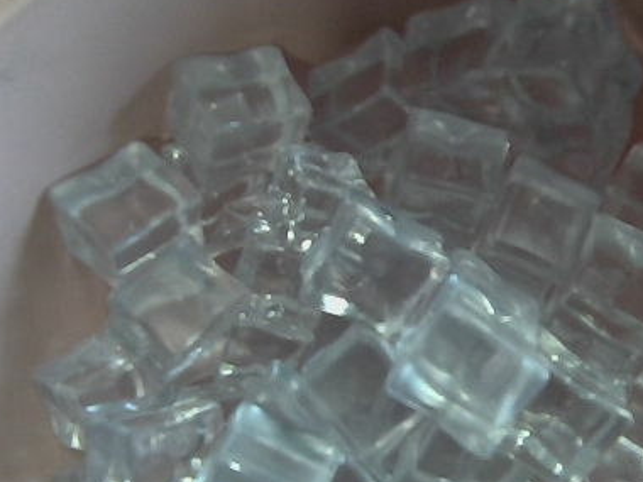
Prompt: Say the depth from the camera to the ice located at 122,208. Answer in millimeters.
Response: 168

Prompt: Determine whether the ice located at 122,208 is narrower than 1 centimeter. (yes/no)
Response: No.

